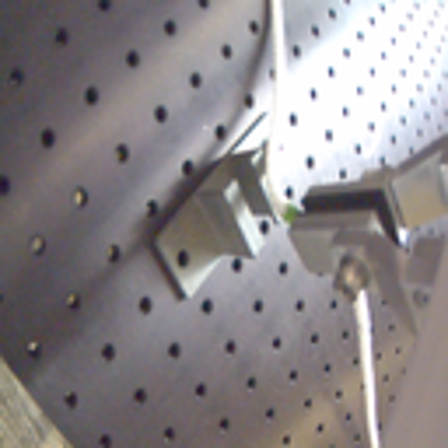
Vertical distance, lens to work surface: 16 cm.
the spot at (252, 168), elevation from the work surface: 3 cm.
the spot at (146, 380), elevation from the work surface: 0 cm.
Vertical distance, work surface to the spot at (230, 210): 3 cm.
